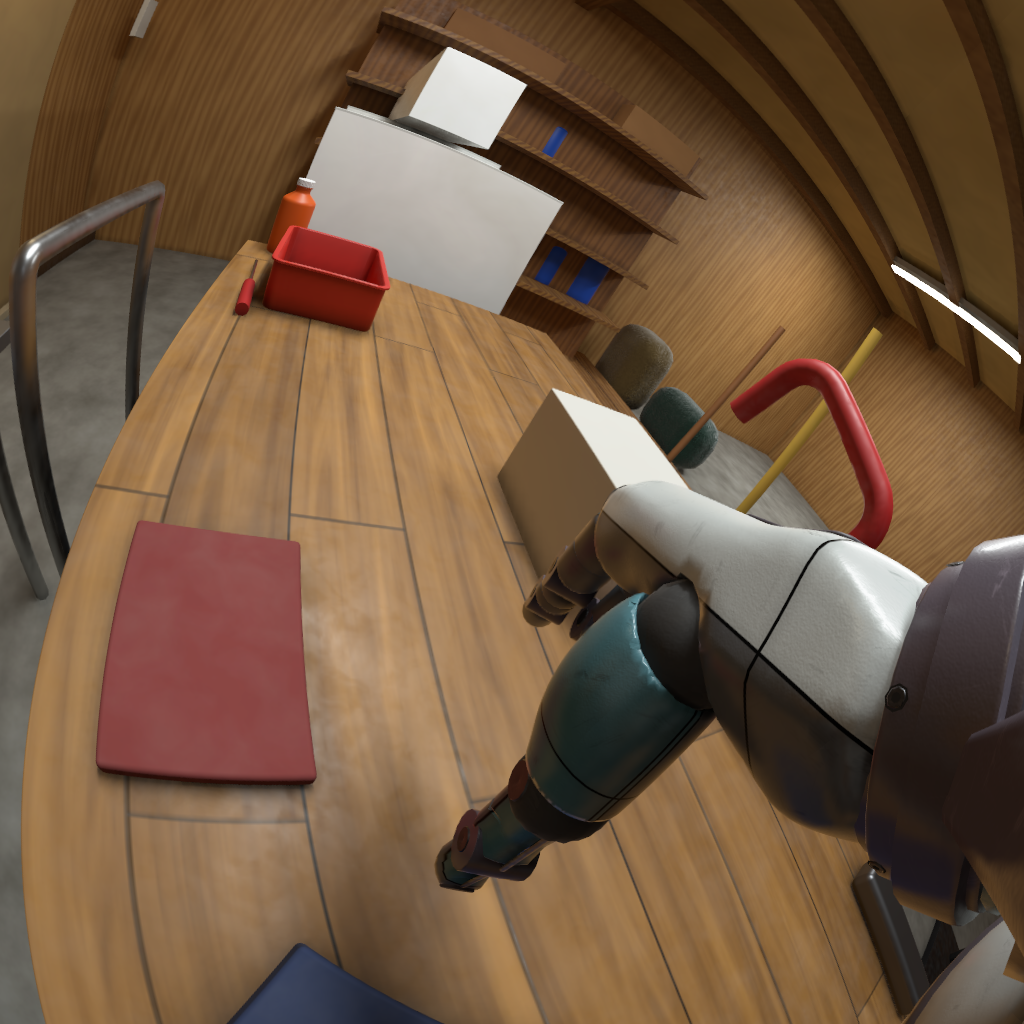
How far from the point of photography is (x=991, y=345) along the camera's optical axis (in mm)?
2571

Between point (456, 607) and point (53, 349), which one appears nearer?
point (456, 607)

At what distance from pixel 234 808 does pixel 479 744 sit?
209mm

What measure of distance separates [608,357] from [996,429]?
4898 mm

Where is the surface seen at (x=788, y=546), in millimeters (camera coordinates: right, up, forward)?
(52, -6, 77)

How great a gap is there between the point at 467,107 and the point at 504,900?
1.83m

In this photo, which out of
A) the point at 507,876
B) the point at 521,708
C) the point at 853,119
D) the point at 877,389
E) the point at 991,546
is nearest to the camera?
the point at 991,546

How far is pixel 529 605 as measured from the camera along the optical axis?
0.23 m

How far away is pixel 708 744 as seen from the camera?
1.595ft

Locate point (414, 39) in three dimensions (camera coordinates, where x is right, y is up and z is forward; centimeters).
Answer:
(-52.6, 254.9, 155.9)

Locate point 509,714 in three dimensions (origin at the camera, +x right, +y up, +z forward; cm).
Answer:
(-0.2, -18.7, 40.4)

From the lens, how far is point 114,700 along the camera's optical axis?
21.8 centimetres

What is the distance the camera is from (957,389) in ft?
12.30

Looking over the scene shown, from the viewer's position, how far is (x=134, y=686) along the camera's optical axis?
23.4 cm

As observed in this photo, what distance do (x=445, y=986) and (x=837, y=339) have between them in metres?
6.87

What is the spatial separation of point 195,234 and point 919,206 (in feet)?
16.05

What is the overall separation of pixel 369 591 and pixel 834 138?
3.97m

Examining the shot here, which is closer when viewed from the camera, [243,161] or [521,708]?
[521,708]

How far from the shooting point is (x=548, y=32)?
76.65 inches

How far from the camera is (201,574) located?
32.4 centimetres

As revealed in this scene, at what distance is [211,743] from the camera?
0.24 meters

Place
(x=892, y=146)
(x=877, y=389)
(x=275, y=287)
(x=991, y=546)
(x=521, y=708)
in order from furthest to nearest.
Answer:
(x=877, y=389)
(x=892, y=146)
(x=275, y=287)
(x=521, y=708)
(x=991, y=546)

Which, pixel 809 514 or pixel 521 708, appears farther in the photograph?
pixel 809 514
